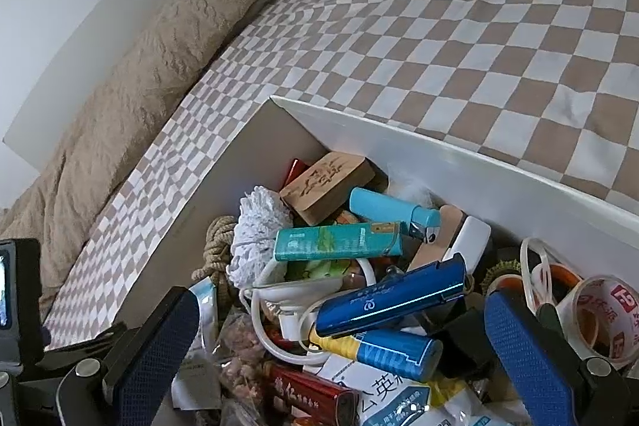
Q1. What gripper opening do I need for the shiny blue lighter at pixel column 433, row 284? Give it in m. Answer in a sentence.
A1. The span of the shiny blue lighter at pixel column 433, row 284 from edge to edge is 0.018 m.

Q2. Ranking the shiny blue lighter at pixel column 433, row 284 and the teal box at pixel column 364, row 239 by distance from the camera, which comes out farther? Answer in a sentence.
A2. Seen from the camera, of the shiny blue lighter at pixel column 433, row 284 and the teal box at pixel column 364, row 239 the further one is the teal box.

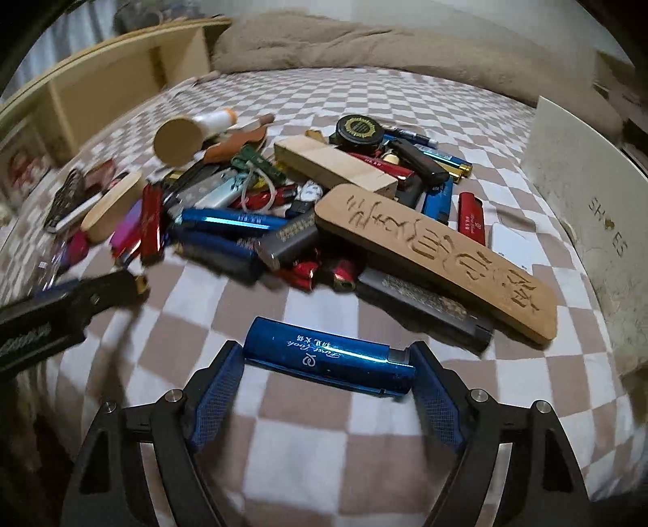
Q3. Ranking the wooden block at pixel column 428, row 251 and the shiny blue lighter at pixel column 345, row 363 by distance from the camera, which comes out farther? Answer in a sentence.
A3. Seen from the camera, of the wooden block at pixel column 428, row 251 and the shiny blue lighter at pixel column 345, row 363 the further one is the wooden block.

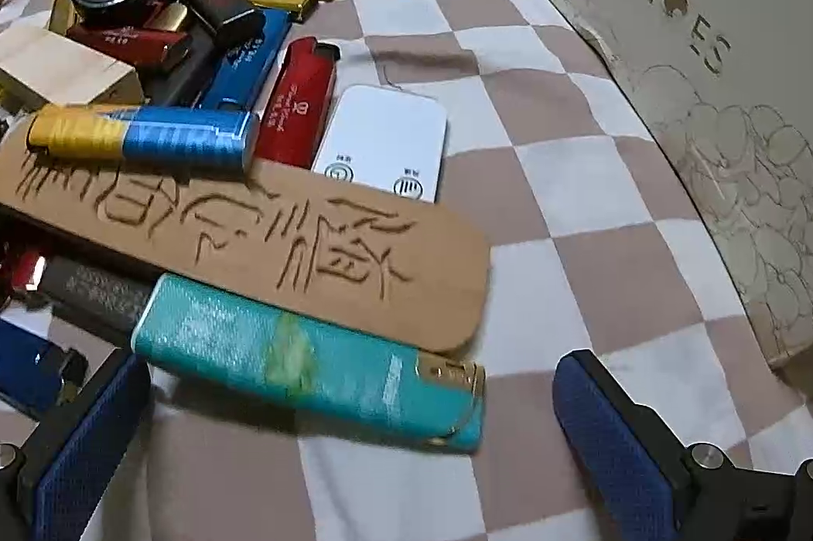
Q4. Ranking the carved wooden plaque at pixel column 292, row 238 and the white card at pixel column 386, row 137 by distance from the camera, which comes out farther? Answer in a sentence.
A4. Seen from the camera, of the carved wooden plaque at pixel column 292, row 238 and the white card at pixel column 386, row 137 the further one is the white card.

